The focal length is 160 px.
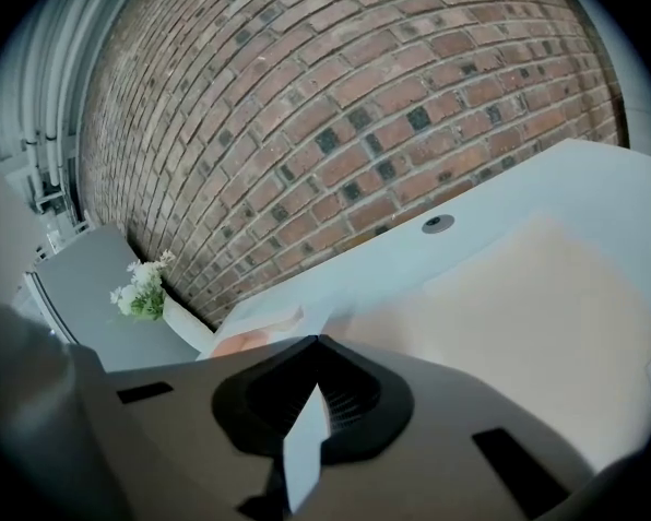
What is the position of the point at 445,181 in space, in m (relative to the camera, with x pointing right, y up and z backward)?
(0.260, 0.168, -0.294)

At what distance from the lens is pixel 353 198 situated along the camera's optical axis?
35.3 centimetres

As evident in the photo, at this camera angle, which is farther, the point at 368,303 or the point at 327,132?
the point at 327,132

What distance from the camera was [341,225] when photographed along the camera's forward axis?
1.289 feet

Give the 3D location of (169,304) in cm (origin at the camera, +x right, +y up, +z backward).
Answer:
(-42.4, -12.2, -34.0)

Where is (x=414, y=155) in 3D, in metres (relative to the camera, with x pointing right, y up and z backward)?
(0.183, 0.213, -0.281)

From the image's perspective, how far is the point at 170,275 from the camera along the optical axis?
67.6 cm

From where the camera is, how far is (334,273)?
36.0 cm

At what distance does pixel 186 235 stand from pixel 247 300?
1.132 ft

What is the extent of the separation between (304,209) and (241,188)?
0.18 metres

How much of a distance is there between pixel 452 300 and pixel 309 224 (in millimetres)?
337

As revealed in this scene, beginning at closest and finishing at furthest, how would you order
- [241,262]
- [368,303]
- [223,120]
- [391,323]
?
1. [391,323]
2. [368,303]
3. [223,120]
4. [241,262]

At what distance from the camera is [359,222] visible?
0.38m

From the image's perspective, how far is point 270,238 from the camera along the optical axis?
446 mm

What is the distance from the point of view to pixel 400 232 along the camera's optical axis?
0.33 meters

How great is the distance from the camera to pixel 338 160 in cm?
31.4

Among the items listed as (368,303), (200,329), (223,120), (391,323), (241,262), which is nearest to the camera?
(391,323)

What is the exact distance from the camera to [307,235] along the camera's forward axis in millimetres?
421

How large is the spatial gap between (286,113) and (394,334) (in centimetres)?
43.3

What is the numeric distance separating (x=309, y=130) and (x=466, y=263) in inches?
14.27

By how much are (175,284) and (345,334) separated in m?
0.99

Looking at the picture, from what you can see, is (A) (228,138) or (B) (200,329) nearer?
(A) (228,138)
